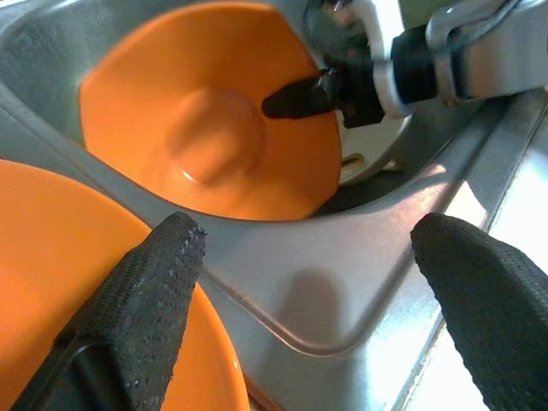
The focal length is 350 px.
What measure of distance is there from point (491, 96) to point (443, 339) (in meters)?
0.159

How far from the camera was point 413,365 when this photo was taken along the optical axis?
0.407ft

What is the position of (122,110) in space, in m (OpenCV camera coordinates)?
(-0.132, -0.084, 0.293)

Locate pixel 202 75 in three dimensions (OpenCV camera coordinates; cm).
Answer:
(-6.6, -12.0, 30.9)

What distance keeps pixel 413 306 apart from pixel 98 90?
0.281 m

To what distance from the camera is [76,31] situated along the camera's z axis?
0.331m

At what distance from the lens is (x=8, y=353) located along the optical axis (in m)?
0.122

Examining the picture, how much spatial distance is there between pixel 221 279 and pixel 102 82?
0.742 feet

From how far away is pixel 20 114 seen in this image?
0.220m

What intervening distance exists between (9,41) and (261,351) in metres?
0.325

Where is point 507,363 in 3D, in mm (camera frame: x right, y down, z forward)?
(43, 29, 65)

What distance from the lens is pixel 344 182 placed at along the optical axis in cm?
29.6

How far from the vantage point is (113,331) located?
0.193 ft

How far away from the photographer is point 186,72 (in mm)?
305

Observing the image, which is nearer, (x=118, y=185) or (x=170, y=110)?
(x=118, y=185)

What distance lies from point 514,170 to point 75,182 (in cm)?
22.1

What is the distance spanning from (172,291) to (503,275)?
0.068m

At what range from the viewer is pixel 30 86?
274 millimetres

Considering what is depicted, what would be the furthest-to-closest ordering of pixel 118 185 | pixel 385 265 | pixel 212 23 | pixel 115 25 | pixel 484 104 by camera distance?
1. pixel 115 25
2. pixel 212 23
3. pixel 484 104
4. pixel 118 185
5. pixel 385 265

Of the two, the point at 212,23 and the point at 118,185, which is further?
the point at 212,23

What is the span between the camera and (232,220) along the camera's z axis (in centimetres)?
16.2

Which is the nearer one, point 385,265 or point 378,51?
point 385,265

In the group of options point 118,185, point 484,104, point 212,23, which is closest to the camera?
point 118,185
